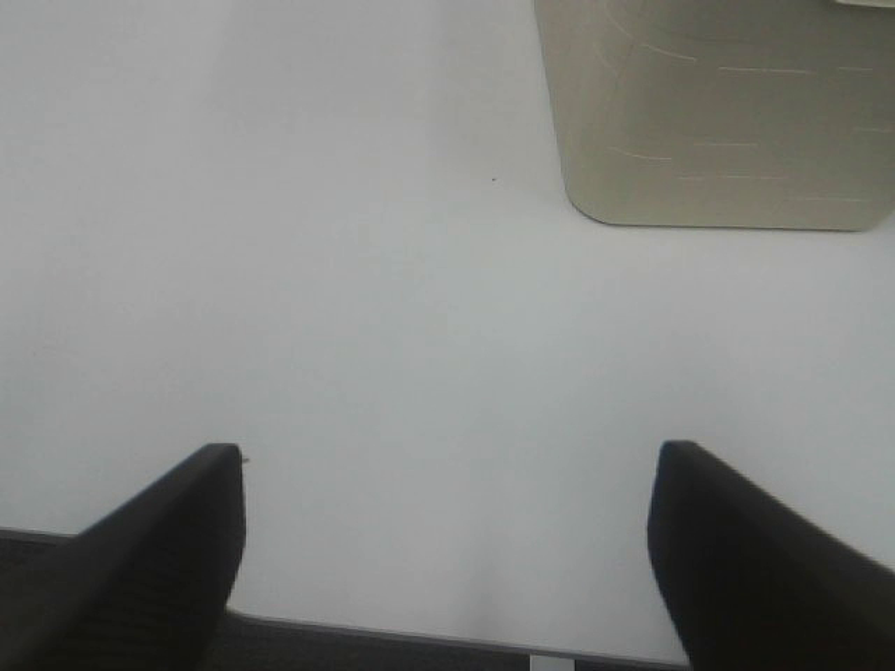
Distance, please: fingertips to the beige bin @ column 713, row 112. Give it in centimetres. roughly 30.5cm
